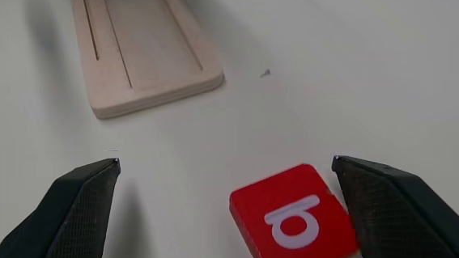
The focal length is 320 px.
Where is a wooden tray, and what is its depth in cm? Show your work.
Position in the image: (148, 57)
Opposite edges: (77, 36), (191, 13)
Span in the image = √((191 - 77)² + (36 - 13)²) = 116 px
Physical span ≈ 6.3 cm
Distance = focal length × physical span / span in the image = 320 × 6.3 / 116 = 17.4 cm
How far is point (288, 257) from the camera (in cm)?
9.2
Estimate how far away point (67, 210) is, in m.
0.07
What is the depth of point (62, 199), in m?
0.07
